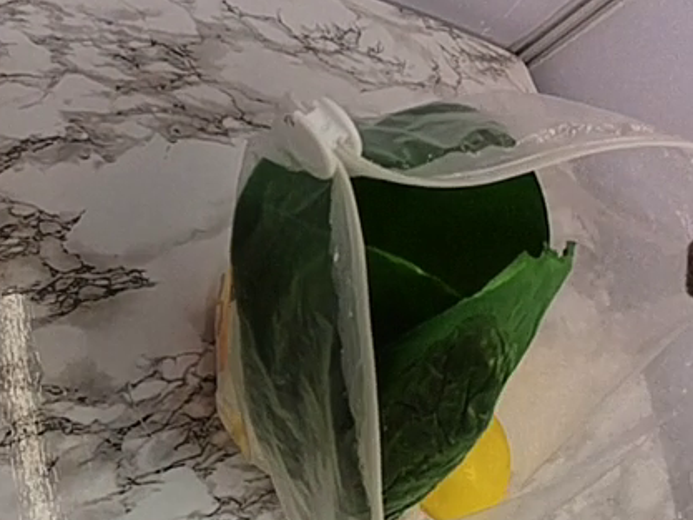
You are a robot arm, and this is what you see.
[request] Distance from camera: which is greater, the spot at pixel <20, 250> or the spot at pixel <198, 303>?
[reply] the spot at pixel <198, 303>
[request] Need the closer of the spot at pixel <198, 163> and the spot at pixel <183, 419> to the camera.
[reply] the spot at pixel <183, 419>
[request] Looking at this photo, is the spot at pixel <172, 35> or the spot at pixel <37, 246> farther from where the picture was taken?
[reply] the spot at pixel <172, 35>
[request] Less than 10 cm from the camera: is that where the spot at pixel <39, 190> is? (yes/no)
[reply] no
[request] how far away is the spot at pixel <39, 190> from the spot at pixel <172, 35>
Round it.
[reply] ~17 cm
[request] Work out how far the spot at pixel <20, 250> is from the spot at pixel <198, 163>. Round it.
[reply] ~13 cm
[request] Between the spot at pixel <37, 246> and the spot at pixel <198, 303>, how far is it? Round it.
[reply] ~10 cm
